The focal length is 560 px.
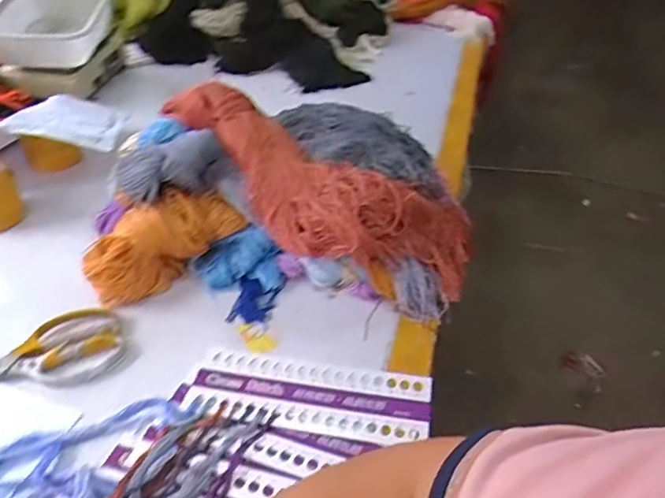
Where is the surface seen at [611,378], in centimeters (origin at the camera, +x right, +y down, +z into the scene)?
(71.8, 33.3, 142.7)

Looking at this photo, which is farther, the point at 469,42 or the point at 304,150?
the point at 469,42

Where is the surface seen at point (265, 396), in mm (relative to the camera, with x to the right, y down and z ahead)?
(-68, 150, 565)

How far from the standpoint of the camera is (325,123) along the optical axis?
0.72 metres

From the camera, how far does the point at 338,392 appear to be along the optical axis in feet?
1.88

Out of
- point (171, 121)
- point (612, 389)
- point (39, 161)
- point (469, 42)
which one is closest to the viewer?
point (171, 121)

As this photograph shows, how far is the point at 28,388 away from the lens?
564 millimetres

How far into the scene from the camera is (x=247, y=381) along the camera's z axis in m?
0.58

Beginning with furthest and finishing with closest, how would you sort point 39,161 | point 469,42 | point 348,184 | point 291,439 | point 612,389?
point 469,42
point 612,389
point 39,161
point 348,184
point 291,439

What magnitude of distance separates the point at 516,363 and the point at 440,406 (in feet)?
0.74

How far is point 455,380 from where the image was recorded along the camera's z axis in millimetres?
1445

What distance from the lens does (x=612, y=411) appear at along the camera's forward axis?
1430mm

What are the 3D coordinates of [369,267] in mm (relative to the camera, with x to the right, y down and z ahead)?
(44, 22, 662)

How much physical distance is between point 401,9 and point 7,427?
60.21 inches

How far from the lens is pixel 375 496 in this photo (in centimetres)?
30.4

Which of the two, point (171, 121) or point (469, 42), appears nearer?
point (171, 121)

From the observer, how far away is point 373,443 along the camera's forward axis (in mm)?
519

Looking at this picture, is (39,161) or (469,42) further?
(469,42)

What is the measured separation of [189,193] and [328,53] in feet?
2.37

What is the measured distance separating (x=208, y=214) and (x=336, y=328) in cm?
21.0

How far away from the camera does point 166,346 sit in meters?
0.61

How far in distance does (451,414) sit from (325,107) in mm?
994

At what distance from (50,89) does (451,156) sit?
781 mm
